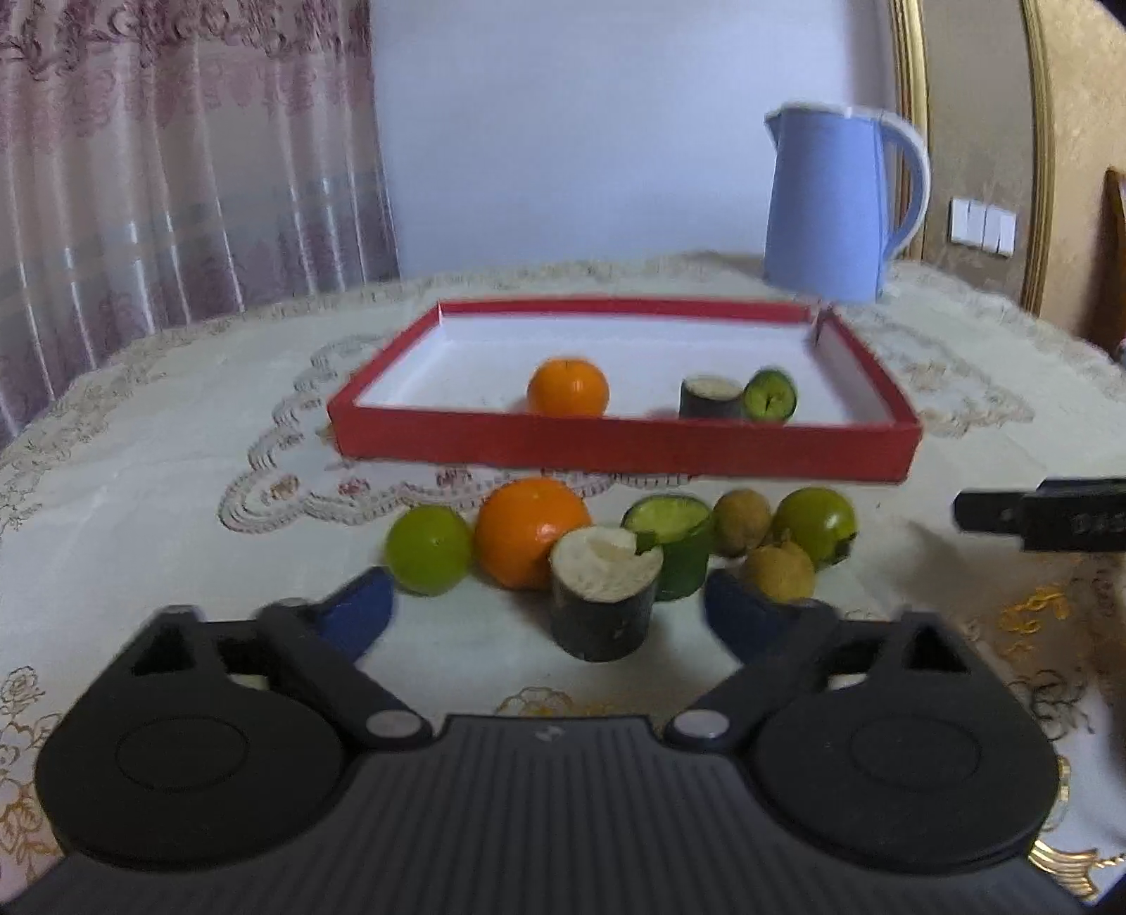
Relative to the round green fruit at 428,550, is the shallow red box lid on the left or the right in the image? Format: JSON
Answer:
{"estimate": "right"}
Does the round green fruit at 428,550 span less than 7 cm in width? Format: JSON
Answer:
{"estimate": true}
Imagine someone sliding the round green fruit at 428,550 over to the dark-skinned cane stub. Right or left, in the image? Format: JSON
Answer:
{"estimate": "right"}
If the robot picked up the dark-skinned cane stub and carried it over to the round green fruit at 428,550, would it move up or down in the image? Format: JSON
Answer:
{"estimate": "down"}
